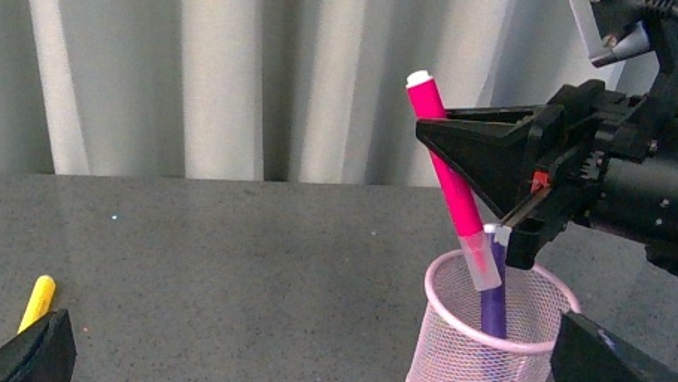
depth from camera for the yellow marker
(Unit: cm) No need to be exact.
Roughly 47 cm.
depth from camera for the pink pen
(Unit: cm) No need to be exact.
Roughly 29 cm.
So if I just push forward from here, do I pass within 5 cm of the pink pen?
No.
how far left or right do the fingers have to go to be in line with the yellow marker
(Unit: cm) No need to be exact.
17 cm to the left.
